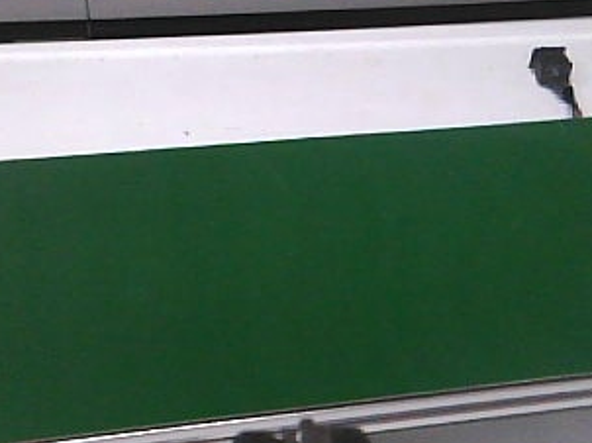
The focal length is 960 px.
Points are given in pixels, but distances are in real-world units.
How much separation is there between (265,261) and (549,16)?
35.7cm

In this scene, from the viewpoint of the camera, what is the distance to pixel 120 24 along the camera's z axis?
0.618 m

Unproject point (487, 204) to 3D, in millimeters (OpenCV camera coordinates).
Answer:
(87, -7, 438)

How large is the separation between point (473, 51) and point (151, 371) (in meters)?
0.359

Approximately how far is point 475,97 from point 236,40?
157 mm

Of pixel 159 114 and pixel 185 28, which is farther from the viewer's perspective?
pixel 185 28

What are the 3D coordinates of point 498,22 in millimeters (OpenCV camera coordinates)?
(137, -134, 658)

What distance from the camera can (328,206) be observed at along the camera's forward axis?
431mm

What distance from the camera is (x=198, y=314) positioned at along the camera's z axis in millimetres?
385

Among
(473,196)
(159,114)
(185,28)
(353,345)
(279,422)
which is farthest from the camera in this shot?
(185,28)

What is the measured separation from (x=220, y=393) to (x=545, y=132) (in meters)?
0.218

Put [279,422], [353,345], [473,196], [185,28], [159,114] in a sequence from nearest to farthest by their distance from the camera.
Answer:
1. [279,422]
2. [353,345]
3. [473,196]
4. [159,114]
5. [185,28]

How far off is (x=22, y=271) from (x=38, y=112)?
192 millimetres

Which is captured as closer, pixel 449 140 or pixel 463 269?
pixel 463 269

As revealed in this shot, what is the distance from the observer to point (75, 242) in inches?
16.04

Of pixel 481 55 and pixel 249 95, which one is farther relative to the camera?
pixel 481 55

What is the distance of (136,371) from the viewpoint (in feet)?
1.196

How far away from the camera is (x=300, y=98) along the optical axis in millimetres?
589

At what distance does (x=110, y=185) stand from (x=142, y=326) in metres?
0.081

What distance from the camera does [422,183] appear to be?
1.460 feet

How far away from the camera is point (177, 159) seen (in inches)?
17.53

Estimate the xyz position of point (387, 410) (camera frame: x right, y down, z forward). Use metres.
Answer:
(0.035, 0.072, 0.363)

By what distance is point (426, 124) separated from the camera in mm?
582
